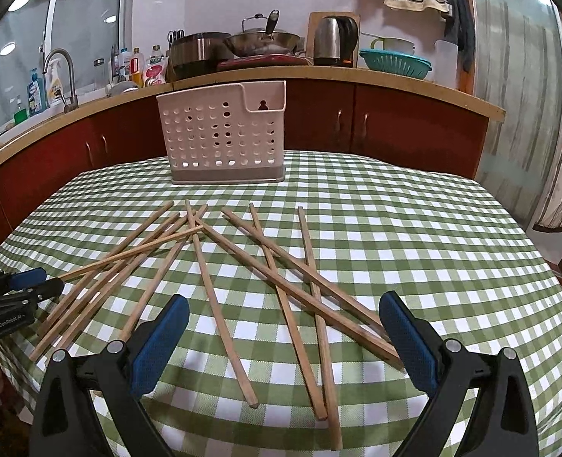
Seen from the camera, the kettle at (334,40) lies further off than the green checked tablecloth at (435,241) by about 37.8 cm.
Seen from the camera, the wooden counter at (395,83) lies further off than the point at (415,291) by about 26.9 cm.
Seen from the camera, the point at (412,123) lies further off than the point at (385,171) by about 11.4 cm.
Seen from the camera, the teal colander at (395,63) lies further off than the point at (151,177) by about 23.0 cm.
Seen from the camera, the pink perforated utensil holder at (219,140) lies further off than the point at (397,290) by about 12.5 cm.
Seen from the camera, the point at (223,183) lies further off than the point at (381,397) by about 22.8 cm.
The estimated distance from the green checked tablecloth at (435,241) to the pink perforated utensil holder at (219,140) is 29.8 cm.
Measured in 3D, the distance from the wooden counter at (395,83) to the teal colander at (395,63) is 31.5 cm.
